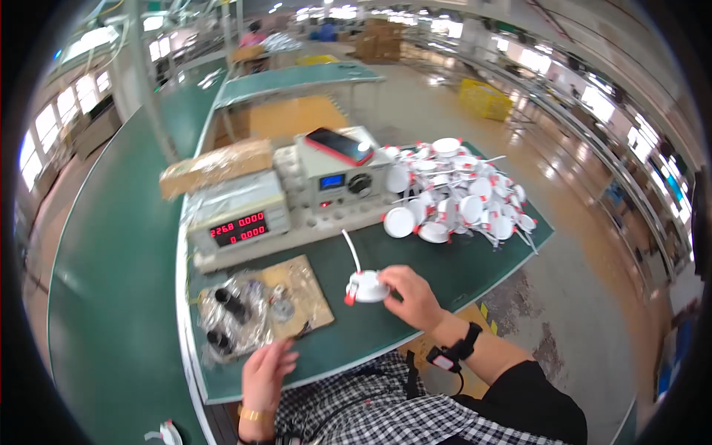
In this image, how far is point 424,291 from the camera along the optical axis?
34.2 centimetres

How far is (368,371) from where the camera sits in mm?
470

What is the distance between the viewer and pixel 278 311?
16.06 inches

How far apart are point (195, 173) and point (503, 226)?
2.728 feet

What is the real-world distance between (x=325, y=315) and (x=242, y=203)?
275 millimetres

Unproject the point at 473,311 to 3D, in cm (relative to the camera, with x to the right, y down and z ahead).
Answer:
(66.2, 53.1, 118.4)

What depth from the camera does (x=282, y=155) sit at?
68.7 centimetres

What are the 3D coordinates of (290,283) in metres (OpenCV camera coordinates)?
(-0.156, 0.129, 0.457)

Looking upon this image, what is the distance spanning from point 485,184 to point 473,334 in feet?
1.331

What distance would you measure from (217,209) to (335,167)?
10.37 inches

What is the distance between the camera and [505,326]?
1.144m

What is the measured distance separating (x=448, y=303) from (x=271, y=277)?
0.397 meters

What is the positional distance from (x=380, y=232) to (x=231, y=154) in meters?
0.408

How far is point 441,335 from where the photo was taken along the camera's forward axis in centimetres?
33.9

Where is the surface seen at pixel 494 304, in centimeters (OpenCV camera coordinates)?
(85.1, 52.9, 123.5)

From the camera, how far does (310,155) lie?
1.626 ft

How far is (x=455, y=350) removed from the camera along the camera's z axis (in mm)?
334

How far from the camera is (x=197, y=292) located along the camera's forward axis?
411 millimetres
